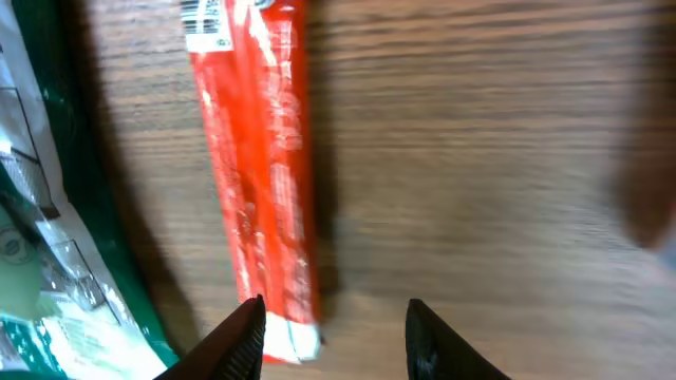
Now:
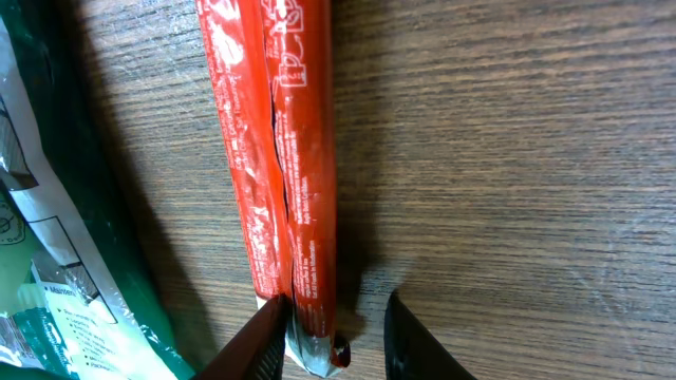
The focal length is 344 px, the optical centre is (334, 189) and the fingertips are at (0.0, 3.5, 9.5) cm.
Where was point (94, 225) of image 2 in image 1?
[102, 244]
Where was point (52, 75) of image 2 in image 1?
[74, 129]
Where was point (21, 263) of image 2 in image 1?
[32, 279]
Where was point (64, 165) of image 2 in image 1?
[77, 194]
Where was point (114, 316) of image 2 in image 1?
[117, 318]
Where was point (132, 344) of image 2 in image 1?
[130, 340]
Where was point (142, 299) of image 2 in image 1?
[138, 302]
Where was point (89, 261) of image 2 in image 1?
[98, 274]
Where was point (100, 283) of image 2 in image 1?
[107, 292]
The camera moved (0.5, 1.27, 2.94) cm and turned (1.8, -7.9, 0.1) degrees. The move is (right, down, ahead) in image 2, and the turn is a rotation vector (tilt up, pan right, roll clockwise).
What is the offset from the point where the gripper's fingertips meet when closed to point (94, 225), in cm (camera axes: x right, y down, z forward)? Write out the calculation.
In image 1: (102, 244)
Lens distortion: small
With the camera's turn undone = (102, 244) rotated by (-1.8, 7.9, -0.1) degrees = (165, 251)
Disparity in x = 165 - 94 = 71 px
Pixels from centre = 165 - 334 = -169 px
Depth = (focal length * move right - pixels from centre * move ahead) / disparity = (344 * 0.5 - (-169) * 2.94) / 71 = (172 - (-496.86)) / 71 = 668.86 / 71 = 9.4 cm
Right of the camera = (x - centre x) * depth / focal length = (94 - 334) * 9.4 / 344 = -6.6 cm
Down from the camera = (y - centre y) * depth / focal length = (225 - 189) * 9.4 / 344 = 1.0 cm
Offset = (right, down, depth) - fingertips = (-6.6, 1.0, 9.4) - (0.0, 3.5, 9.5) = (-6.6, -2.5, -0.1) cm
Would the fingertips close on that exact spot? no
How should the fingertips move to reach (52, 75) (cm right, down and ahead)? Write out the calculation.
In image 1: (74, 129)
Lens distortion: small
With the camera's turn undone = (74, 129) rotated by (-1.8, 7.9, -0.1) degrees = (143, 145)
Disparity in x = 143 - 52 = 91 px
Pixels from centre = 143 - 334 = -191 px
Depth = (focal length * move right - pixels from centre * move ahead) / disparity = (344 * 0.5 - (-191) * 2.94) / 91 = (172 - (-561.54)) / 91 = 733.54 / 91 = 8.1 cm
Right of the camera = (x - centre x) * depth / focal length = (52 - 334) * 8.1 / 344 = -6.6 cm
Down from the camera = (y - centre y) * depth / focal length = (75 - 189) * 8.1 / 344 = -2.7 cm
Offset = (right, down, depth) - fingertips = (-6.6, -2.7, 8.1) - (0.0, 3.5, 9.5) = (-6.6, -6.2, -1.4) cm
Would the fingertips close on that exact spot? no
